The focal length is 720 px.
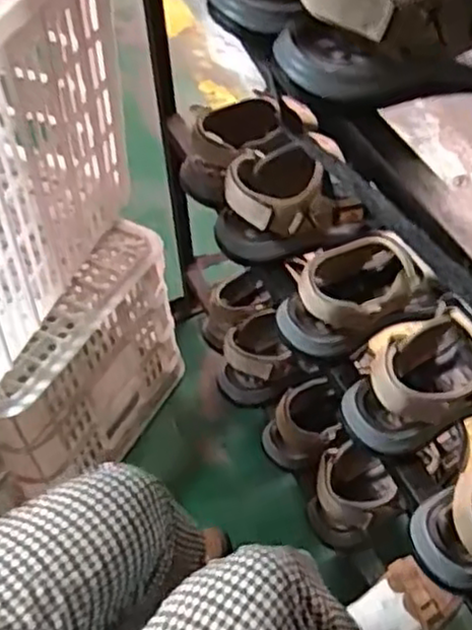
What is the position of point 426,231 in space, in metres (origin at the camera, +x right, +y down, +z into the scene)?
(0.129, -0.055, 0.474)

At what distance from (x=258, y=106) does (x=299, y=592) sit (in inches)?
23.46

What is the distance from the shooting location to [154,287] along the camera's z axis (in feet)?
3.420

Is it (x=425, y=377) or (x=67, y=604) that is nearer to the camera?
(x=67, y=604)

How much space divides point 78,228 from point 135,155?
31.95 inches

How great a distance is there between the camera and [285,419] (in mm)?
987

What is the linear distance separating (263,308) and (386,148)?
0.544 metres

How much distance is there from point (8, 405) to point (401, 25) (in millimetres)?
607

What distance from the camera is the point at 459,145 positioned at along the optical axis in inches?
62.88

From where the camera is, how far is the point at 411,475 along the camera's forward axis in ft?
2.240

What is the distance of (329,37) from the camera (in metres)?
0.541

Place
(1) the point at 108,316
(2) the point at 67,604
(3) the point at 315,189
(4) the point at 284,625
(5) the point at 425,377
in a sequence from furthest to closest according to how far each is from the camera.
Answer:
1. (1) the point at 108,316
2. (3) the point at 315,189
3. (5) the point at 425,377
4. (2) the point at 67,604
5. (4) the point at 284,625

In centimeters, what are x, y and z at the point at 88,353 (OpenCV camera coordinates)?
(-18.5, 5.3, 96.0)

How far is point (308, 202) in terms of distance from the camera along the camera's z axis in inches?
31.43

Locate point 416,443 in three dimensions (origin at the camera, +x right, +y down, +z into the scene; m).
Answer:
(0.176, 0.126, 0.674)

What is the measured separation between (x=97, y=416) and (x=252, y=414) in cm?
24.3

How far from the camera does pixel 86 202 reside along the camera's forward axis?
101.5 centimetres

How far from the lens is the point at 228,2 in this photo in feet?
1.919

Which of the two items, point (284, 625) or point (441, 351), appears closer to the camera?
point (284, 625)

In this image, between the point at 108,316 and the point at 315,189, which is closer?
the point at 315,189

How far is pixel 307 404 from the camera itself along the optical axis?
3.320 ft

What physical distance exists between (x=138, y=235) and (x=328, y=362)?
39.9 centimetres

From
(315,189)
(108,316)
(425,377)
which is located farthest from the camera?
(108,316)
